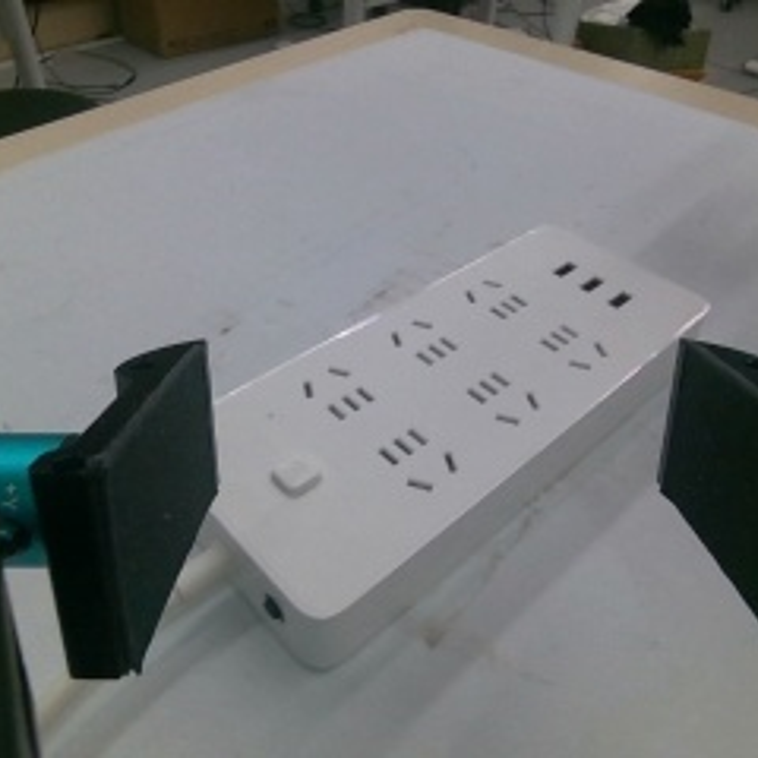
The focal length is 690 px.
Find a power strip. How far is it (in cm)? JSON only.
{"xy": [405, 434], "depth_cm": 22.4}
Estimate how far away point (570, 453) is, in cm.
24.5
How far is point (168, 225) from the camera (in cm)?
36.8
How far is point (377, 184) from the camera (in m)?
0.42
